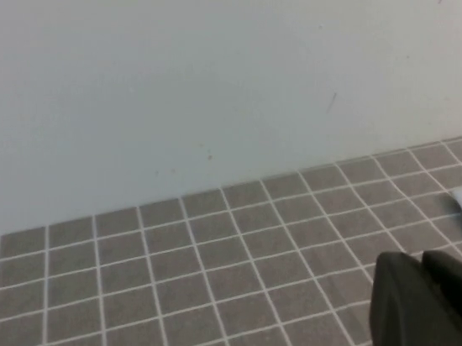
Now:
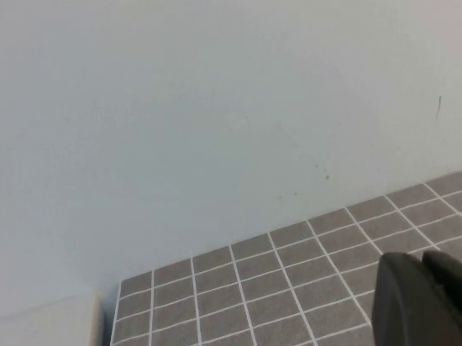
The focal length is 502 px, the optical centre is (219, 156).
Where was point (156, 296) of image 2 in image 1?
[0, 272]
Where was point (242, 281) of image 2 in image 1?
[101, 267]
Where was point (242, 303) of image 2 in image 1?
[97, 296]
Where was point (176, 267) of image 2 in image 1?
[28, 236]
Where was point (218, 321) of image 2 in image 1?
[69, 317]
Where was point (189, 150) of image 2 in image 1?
[56, 115]
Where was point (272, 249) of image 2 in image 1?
[139, 229]
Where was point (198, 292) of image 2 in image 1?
[50, 275]
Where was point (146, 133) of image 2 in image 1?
[2, 89]
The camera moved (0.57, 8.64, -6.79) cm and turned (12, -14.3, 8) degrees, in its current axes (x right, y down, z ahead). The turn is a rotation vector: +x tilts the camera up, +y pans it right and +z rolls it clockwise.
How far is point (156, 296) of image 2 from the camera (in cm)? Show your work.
Same point in image 1: (0, 272)
Lens distortion: small
Corrected for the turn = (0, 272) rotated by (-12, 14.3, -8) degrees = (151, 399)
Shift in y = 399 - 296 = 103 px
Pixels from centre = 399 - 156 = 243 px
Depth = (focal length · move down - pixels from centre · move ahead) / shift = (502 · 8.64 - 243 · (-6.79)) / 103 = (4337.28 - (-1649.97)) / 103 = 5987.25 / 103 = 58.1 cm
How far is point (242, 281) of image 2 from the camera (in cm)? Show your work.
Same point in image 1: (101, 267)
Lens distortion: small
Corrected for the turn = (101, 267) rotated by (-12, 14.3, -8) degrees = (249, 388)
Shift in y = 388 - 281 = 107 px
Pixels from centre = 388 - 156 = 232 px
Depth = (focal length · move down - pixels from centre · move ahead) / shift = (502 · 8.64 - 232 · (-6.79)) / 107 = (4337.28 - (-1575.28)) / 107 = 5912.56 / 107 = 55.3 cm
